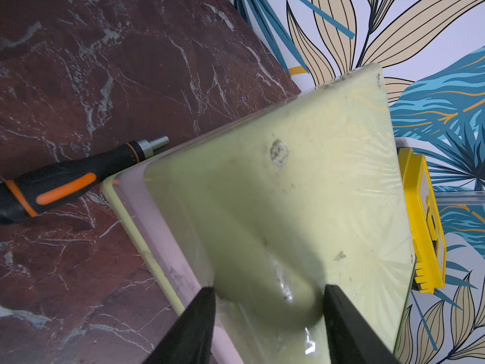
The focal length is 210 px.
### My fingers need to get to the orange-and-black screwdriver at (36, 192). Left or right, up or down, forward or back, by how much each?
(a) 186 millimeters left / 1 millimeter up / 82 millimeters forward
(b) 186 millimeters right / 1 millimeter up / 82 millimeters forward
a

